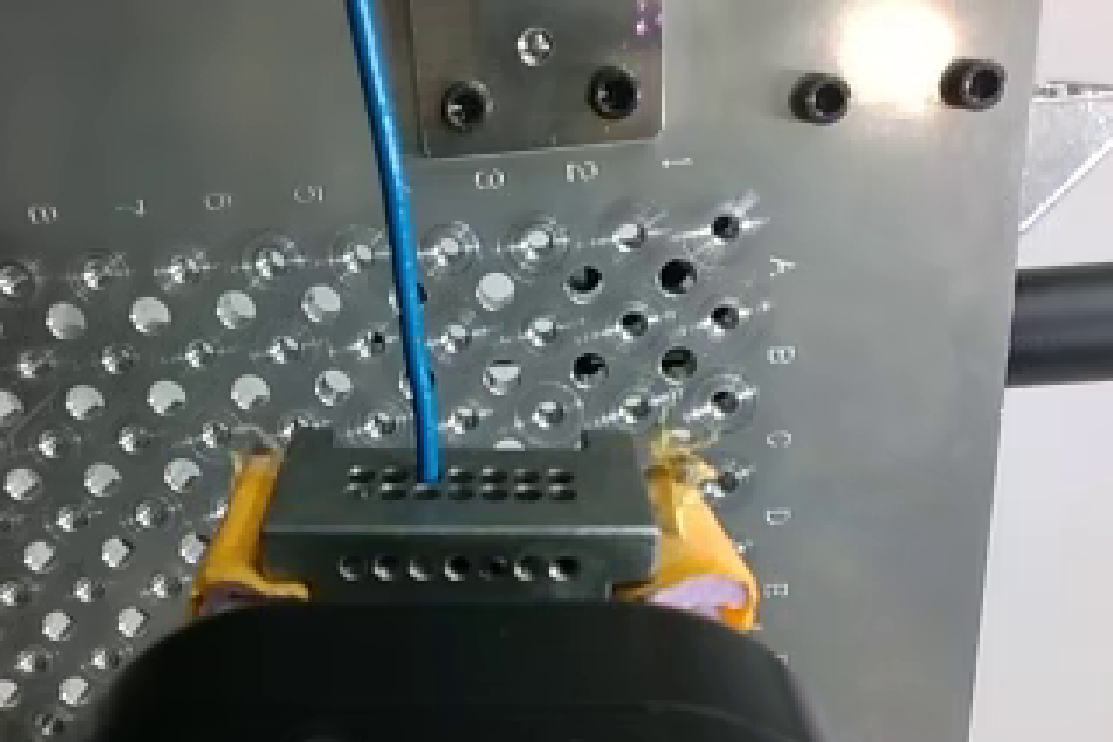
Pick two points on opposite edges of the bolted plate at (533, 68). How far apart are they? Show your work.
Real span ~ 5.1 cm
Opposite edges: (411, 78), (659, 78)
Span in the image = 659 - 411 = 248 px
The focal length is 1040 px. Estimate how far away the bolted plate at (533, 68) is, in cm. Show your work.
Depth = focal length * real span / span in the image = 1040 * 5.1 / 248 = 21.4 cm
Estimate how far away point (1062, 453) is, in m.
0.27
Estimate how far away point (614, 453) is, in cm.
12.4
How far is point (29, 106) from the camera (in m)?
0.23
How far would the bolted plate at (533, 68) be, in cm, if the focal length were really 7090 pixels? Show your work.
Depth = focal length * real span / span in the image = 7090 * 5.1 / 248 = 145.8 cm
